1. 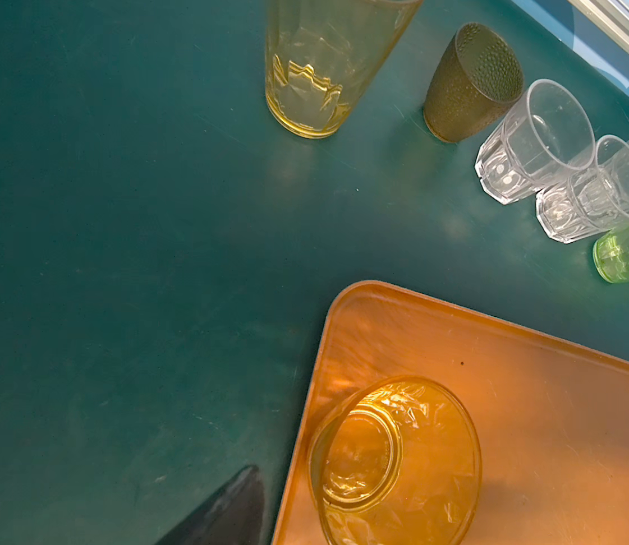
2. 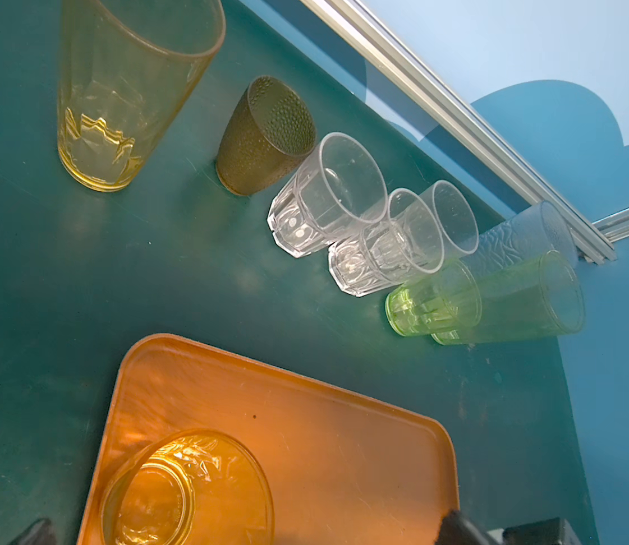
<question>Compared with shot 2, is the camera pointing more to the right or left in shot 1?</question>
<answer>left</answer>
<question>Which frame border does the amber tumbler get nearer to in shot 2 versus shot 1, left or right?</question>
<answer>left</answer>
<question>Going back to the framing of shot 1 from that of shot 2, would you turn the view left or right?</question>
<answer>left</answer>
